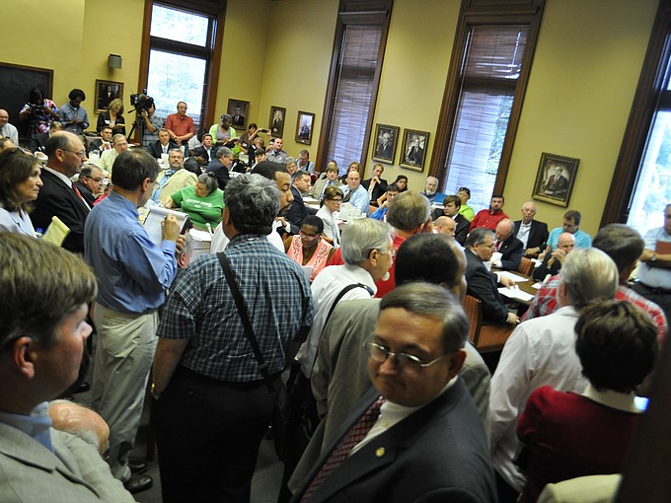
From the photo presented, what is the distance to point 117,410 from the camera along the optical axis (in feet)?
9.43

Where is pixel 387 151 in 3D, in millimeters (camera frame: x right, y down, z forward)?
(1101, -2133, 11779)

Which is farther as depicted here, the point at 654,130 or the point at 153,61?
the point at 153,61

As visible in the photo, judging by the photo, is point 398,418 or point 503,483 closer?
point 398,418

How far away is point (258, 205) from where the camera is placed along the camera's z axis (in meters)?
2.23

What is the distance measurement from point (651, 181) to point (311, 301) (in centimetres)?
719

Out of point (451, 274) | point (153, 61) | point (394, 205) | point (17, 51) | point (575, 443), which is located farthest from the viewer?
point (153, 61)

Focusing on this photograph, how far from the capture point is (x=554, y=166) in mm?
8846

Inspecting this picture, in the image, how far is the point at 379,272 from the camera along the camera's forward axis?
2665 mm

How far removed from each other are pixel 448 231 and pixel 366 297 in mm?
3041

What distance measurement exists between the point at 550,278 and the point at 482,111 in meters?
7.16

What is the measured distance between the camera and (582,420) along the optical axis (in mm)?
1668

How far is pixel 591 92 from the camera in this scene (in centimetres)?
844

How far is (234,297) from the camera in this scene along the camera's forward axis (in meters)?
2.13

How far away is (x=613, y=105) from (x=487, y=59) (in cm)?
271

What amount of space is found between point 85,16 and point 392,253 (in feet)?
40.2

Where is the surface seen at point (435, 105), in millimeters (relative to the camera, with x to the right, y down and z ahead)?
(1962, -2874, 10874)

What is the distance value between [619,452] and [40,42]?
12.6m

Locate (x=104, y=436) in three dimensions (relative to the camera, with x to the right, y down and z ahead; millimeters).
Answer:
(-560, 447, 1317)

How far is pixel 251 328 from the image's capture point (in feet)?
7.14

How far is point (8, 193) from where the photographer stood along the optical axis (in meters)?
2.77

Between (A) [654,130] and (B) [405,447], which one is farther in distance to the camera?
(A) [654,130]

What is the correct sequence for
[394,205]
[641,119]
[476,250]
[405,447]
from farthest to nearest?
[641,119] → [476,250] → [394,205] → [405,447]
